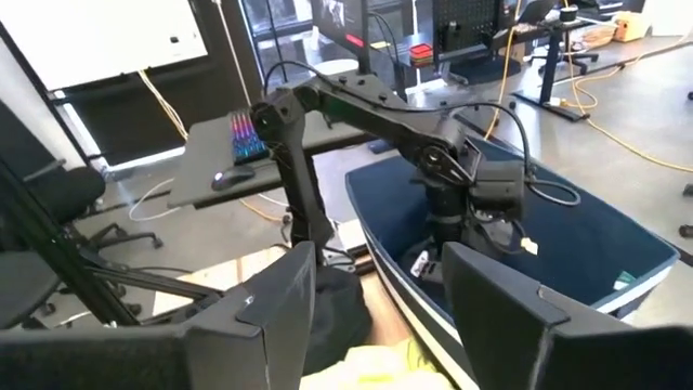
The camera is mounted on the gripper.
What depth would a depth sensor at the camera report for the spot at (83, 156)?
About 3.18 meters
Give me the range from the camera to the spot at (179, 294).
About 0.65 meters
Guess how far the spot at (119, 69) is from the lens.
About 2.91 meters
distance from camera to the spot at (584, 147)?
About 2.64 meters
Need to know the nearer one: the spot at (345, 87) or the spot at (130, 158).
The spot at (345, 87)
